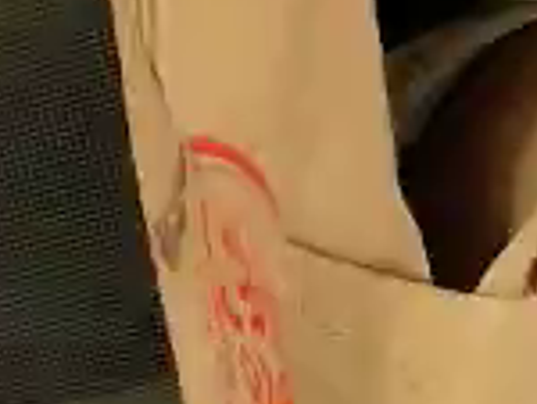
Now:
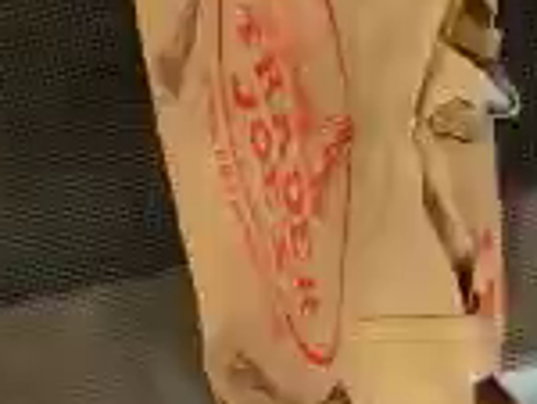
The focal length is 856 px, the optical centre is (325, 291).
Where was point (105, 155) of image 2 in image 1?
[79, 261]
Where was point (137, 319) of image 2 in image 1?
out of view
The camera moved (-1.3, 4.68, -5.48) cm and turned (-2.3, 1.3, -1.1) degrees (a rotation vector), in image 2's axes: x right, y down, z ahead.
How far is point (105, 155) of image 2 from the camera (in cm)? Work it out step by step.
Same point in image 1: (79, 261)
Lens distortion: small
With the camera's turn undone = (79, 261) rotated by (2.3, -1.3, 1.1) degrees = (58, 221)
Parallax in y = 221 − 155 = 66 px
Pixels from centre = 221 − 291 = -70 px
Depth = (focal length × move down − pixels from centre × move ahead) ÷ parallax = (856 × 4.68 − (-70) × (-5.48)) ÷ 66 = (4006.08 − 383.6) ÷ 66 = 3622.48 ÷ 66 = 54.9 cm
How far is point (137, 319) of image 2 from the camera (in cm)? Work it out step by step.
Same point in image 1: out of view, so can't triangulate
Depth ≈ 57.4 cm
